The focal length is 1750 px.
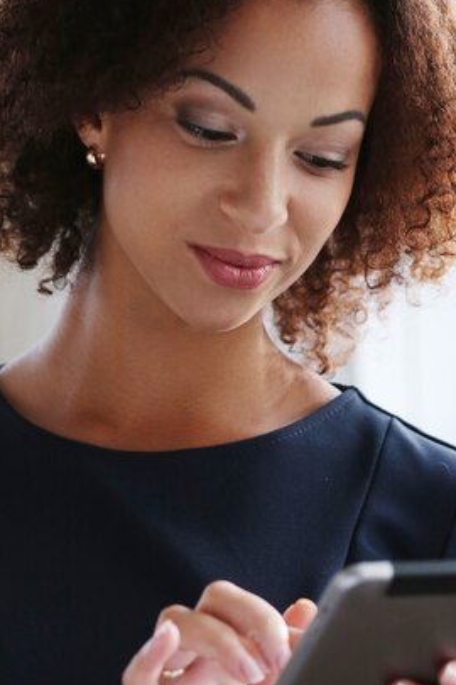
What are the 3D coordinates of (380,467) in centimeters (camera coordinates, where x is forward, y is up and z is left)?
(150, -11, -13)

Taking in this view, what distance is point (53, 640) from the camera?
1.41 meters

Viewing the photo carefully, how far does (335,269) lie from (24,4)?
392 mm

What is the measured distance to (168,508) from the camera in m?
1.48

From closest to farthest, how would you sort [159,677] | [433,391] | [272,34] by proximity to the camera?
1. [159,677]
2. [272,34]
3. [433,391]

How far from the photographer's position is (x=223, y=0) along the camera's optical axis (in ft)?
4.45

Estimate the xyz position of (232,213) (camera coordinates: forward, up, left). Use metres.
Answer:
(1.35, 0.10, 0.00)

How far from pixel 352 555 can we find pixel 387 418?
0.15 meters

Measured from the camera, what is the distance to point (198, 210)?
1357 millimetres

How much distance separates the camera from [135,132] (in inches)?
55.2

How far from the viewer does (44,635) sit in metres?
1.41

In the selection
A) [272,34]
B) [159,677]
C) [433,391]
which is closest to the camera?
[159,677]

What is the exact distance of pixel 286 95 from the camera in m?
1.34

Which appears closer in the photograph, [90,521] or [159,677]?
[159,677]

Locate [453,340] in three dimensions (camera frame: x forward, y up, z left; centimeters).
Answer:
(291, 0, -38)

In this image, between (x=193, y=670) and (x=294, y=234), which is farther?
(x=294, y=234)

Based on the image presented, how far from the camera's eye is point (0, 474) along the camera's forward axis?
1.50 meters

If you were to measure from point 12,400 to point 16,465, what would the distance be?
0.25 ft

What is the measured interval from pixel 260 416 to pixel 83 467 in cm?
16

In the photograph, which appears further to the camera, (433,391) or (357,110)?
(433,391)

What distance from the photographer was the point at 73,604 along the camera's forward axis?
1.42m

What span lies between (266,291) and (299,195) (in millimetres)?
85

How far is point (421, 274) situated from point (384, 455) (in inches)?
10.1
